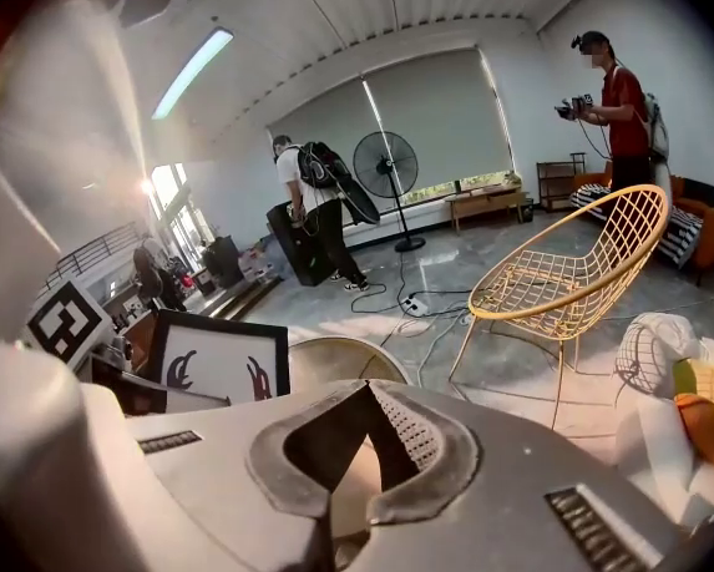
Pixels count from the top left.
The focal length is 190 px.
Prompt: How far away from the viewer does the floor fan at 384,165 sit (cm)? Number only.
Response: 195

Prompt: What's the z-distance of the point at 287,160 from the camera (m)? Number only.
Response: 1.35

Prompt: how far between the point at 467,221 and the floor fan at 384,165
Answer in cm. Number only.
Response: 147

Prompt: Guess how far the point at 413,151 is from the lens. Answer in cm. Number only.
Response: 174

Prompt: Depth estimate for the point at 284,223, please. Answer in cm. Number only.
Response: 206

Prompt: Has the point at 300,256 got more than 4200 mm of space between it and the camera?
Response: no

